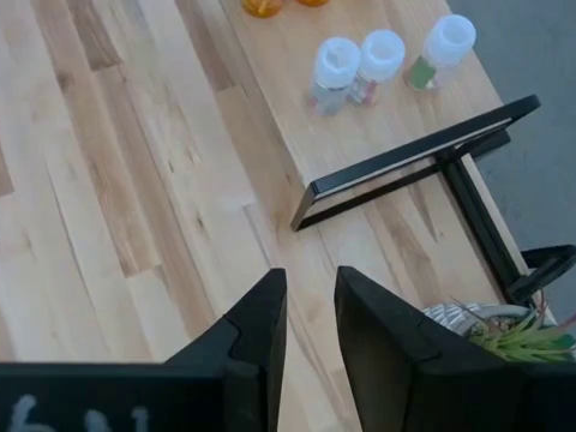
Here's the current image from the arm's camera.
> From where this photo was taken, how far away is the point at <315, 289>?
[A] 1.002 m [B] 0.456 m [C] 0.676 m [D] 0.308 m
B
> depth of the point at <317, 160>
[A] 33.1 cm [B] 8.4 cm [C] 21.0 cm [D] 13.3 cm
A
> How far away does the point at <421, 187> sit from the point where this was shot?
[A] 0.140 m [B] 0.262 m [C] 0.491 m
C
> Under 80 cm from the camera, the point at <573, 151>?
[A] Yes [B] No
B
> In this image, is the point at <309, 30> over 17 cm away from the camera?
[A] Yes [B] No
A
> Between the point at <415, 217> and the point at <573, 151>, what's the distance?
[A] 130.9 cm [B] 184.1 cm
A
